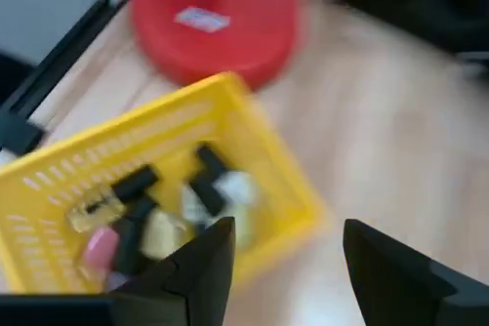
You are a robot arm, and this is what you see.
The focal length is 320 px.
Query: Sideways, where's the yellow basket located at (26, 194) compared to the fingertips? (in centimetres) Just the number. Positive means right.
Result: -13.8
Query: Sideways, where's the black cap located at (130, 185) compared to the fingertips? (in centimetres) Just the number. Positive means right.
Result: -9.2
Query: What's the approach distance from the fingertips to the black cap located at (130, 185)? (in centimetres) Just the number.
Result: 8.9
